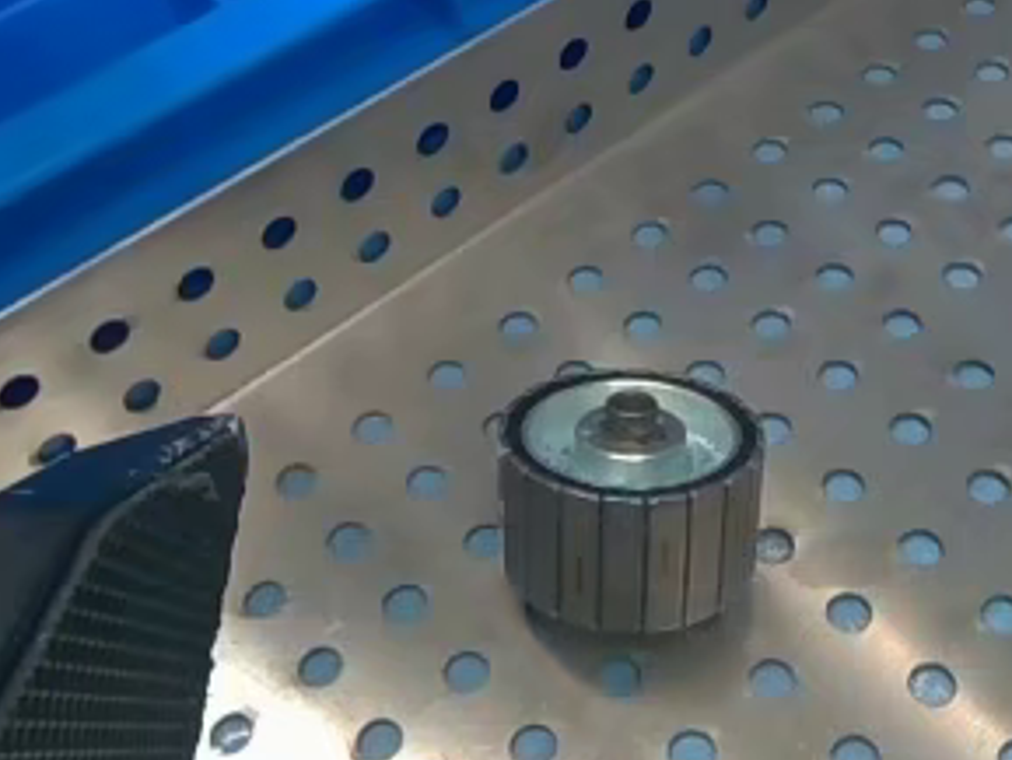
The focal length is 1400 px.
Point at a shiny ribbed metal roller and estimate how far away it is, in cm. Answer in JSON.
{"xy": [625, 471], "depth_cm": 20.0}
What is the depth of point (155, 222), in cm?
22.9
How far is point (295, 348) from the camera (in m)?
0.25
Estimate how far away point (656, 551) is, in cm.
19.7
